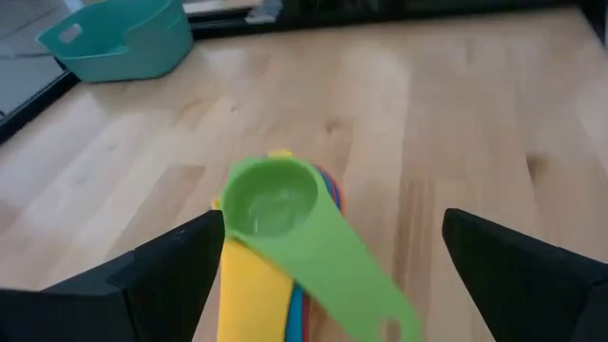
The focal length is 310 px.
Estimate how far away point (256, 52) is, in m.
0.460
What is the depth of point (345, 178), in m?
0.266
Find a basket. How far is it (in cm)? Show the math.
Pixel: (142, 51)
Edges: (45, 44), (191, 35)
Apparent span = √((191 − 45)² + (44 − 35)²) = 146 px
Physical span ≈ 21.9 cm
Depth = focal length × physical span / apparent span = 310 × 21.9 / 146 = 46.5 cm
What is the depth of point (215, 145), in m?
0.332
